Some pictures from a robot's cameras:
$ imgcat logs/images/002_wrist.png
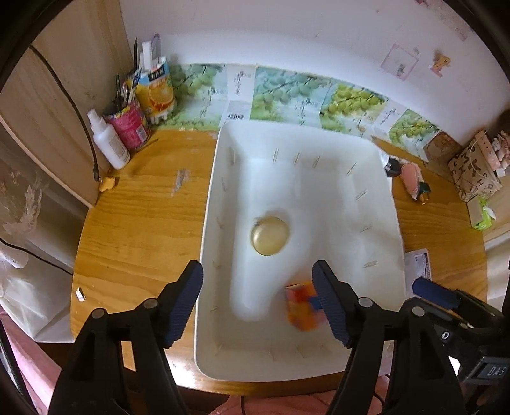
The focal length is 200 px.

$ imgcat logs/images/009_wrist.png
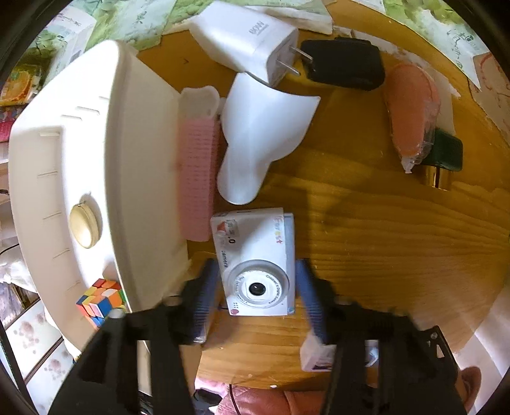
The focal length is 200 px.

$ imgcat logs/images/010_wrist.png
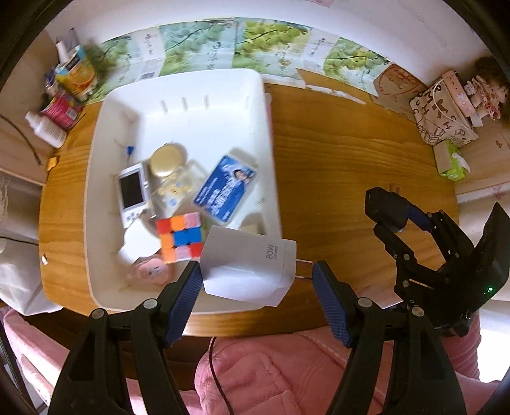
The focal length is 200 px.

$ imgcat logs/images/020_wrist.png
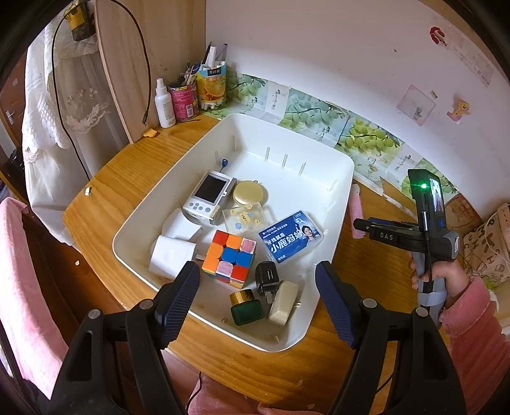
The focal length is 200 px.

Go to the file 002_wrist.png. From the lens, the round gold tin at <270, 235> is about 261 millimetres away.
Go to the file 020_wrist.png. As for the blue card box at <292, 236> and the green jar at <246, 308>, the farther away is the blue card box.
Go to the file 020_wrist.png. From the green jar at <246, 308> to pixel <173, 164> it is 310 millimetres.
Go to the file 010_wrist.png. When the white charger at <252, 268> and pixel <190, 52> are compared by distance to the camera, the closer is the white charger at <252, 268>.
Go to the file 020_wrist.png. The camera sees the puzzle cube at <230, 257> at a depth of 231 millimetres.
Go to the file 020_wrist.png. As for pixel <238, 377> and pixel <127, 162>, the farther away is pixel <127, 162>.
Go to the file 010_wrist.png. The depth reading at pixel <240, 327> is 267 millimetres.
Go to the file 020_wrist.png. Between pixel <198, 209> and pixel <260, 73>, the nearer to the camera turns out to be pixel <198, 209>.
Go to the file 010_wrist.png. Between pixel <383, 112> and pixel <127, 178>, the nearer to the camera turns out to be pixel <127, 178>.
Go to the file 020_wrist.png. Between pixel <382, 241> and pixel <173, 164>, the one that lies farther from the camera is pixel <173, 164>.
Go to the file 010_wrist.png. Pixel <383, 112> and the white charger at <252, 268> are 493 millimetres apart.
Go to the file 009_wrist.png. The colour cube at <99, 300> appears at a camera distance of 140 millimetres.
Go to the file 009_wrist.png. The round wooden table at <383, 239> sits 150 millimetres from the camera.
